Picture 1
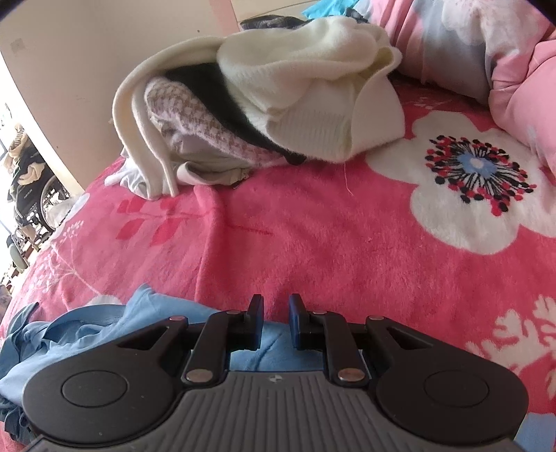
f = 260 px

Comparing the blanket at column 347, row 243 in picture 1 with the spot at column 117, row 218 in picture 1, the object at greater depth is the spot at column 117, row 218 in picture 1.
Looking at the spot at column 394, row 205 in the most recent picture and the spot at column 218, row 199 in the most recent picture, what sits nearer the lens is the spot at column 394, row 205 in the most recent picture.
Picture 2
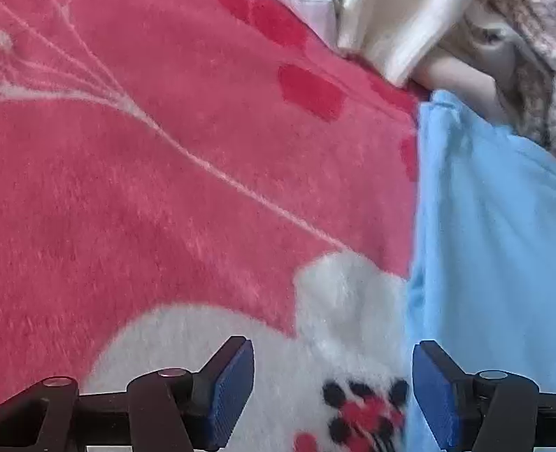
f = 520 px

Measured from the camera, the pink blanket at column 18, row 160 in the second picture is 7.0 inches away.
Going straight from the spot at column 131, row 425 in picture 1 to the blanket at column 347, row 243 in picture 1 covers 6.9 inches.
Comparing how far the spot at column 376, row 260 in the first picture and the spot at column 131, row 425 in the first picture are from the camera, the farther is the spot at column 376, row 260 in the first picture.
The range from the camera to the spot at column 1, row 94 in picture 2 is 7.4 inches.
